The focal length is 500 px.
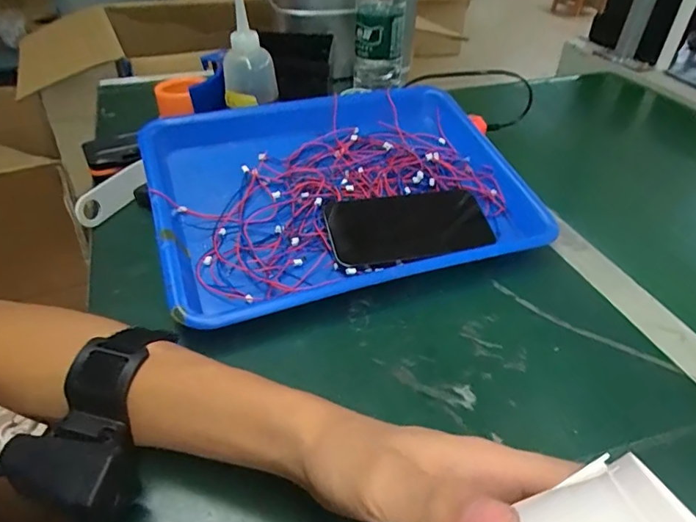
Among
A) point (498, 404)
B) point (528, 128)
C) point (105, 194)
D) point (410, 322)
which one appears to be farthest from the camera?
point (528, 128)

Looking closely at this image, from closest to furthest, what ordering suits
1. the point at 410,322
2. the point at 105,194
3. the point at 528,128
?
1. the point at 410,322
2. the point at 105,194
3. the point at 528,128

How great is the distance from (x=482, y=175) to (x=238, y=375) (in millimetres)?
326

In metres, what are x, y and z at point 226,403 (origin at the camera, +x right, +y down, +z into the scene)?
(-0.061, 0.072, 0.252)

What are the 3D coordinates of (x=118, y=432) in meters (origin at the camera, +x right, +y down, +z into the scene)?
(-0.123, 0.092, 0.268)

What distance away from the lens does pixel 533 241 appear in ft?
1.392

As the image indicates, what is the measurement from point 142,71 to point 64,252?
1.020 feet

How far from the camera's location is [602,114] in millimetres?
916

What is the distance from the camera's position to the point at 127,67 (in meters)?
0.768

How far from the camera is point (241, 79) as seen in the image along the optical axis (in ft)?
1.809

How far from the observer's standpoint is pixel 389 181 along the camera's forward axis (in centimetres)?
47.8

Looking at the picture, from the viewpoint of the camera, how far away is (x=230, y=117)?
0.496 m

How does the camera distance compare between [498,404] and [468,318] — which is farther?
[468,318]

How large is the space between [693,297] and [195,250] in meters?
0.770

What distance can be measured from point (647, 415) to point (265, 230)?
31.4 centimetres

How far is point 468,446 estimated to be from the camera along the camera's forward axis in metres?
0.209

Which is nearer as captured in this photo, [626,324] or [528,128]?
[626,324]

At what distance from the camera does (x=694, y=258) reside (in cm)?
80.0

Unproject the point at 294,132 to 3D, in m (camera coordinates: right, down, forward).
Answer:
(-0.057, -0.135, 0.524)

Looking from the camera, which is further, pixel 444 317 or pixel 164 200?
pixel 164 200

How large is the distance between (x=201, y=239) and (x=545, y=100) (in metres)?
0.764

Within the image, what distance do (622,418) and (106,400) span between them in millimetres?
313

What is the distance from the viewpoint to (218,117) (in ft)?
1.614
